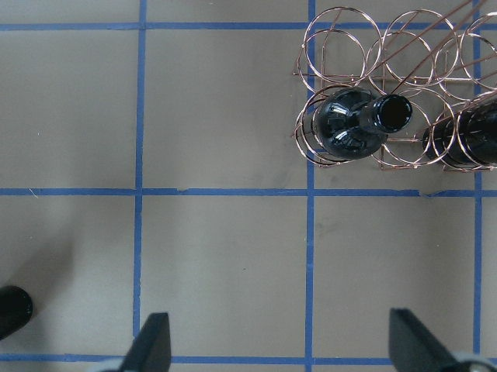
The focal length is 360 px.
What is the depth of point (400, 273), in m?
0.512
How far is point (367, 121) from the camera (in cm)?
27.8
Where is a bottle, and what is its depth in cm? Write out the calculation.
Location: (354, 120)
Opposite edges: (337, 91), (382, 142)
Apparent size = sqrt((382 - 337)^2 + (142 - 91)^2) = 68 px
True size: about 6.6 cm
Depth = focal length * true size / apparent size = 360 * 6.6 / 68 = 34.9 cm
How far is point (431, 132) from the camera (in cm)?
45.8
